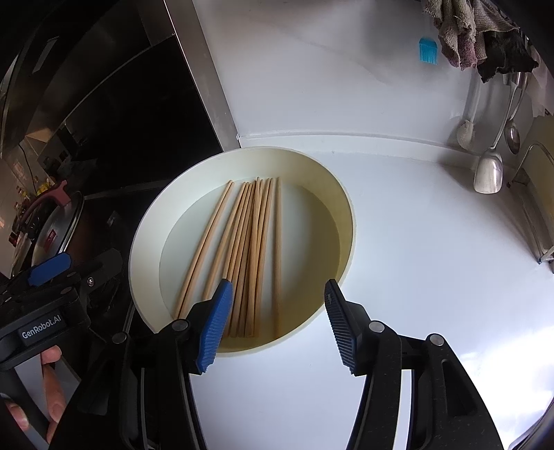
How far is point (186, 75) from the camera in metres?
0.223

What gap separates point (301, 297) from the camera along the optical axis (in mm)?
227

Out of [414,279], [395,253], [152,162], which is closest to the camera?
[414,279]

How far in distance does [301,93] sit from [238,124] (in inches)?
5.65

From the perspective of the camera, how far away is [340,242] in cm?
25.3

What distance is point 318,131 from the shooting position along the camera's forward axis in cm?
36.9

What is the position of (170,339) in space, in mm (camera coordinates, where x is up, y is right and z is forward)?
(-40, -41, 67)

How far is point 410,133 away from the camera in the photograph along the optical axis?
1.048ft

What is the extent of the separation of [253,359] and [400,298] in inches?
7.56

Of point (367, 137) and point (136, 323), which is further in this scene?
point (367, 137)

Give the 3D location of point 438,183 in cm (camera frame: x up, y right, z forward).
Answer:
(9.8, 30.1, 30.9)

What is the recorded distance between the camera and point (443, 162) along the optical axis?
0.331m

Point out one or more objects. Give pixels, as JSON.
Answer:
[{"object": "blue brush", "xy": [428, 50]}]

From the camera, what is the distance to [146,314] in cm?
18.5

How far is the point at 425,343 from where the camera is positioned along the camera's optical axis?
0.202 feet

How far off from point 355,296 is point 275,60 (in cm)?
37.1

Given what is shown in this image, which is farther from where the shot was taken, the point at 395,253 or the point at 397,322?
the point at 395,253

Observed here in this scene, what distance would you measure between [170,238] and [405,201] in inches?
14.95
